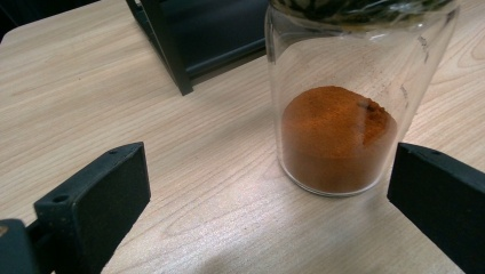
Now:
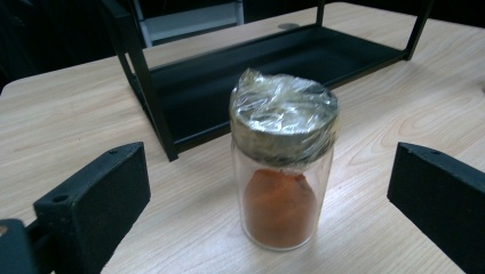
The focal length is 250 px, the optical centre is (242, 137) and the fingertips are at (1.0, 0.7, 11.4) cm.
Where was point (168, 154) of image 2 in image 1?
[181, 88]
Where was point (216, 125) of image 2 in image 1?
[241, 46]
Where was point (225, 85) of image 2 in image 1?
[251, 4]
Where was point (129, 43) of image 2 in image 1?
out of view
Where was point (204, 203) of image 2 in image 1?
[227, 140]
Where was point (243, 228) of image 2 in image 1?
[282, 169]
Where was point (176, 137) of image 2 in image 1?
[190, 63]
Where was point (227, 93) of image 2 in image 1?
[252, 13]
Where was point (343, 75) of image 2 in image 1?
out of view
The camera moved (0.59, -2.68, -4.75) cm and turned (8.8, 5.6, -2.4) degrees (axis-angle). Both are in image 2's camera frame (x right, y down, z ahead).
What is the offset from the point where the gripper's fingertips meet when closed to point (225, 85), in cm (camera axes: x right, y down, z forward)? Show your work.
In image 1: (251, 4)
Lens distortion: small
Without the rotation = (251, 4) rotated by (-8.8, -5.6, 2.4) degrees = (231, 50)
Disparity in y = 50 - 85 = -35 px
Pixels from centre = 50 - 137 = -87 px
Depth = (focal length * move down - pixels from centre * move ahead) / disparity = (250 * (-2.68) - (-87) * (-4.75)) / (-35) = (-670 - 413.25) / (-35) = -1083.25 / (-35) = 30.9 cm
Right of the camera = (x - centre x) * depth / focal length = (225 - 242) * 30.9 / 250 = -2.1 cm
Down from the camera = (y - centre y) * depth / focal length = (85 - 137) * 30.9 / 250 = -6.4 cm
From the fingertips = (right, down, depth) - fingertips = (-2.1, -6.4, 30.9) - (1.0, 0.7, 11.4) = (-3.1, -7.1, 19.5) cm
If I closed now, would that point be between the fingertips? no
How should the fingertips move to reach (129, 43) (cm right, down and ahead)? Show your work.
In image 1: out of view, so can't triangulate
Depth by eye ≈ 15.3 cm
Right of the camera = (x - centre x) * depth / focal length = (129 - 242) * 15.3 / 250 = -6.9 cm
Down from the camera = (y - centre y) * depth / focal length = (43 - 137) * 15.3 / 250 = -5.8 cm
From the fingertips = (right, down, depth) - fingertips = (-6.9, -5.8, 15.3) - (1.0, 0.7, 11.4) = (-7.9, -6.5, 3.9) cm
If I closed now, would that point be between the fingertips? no
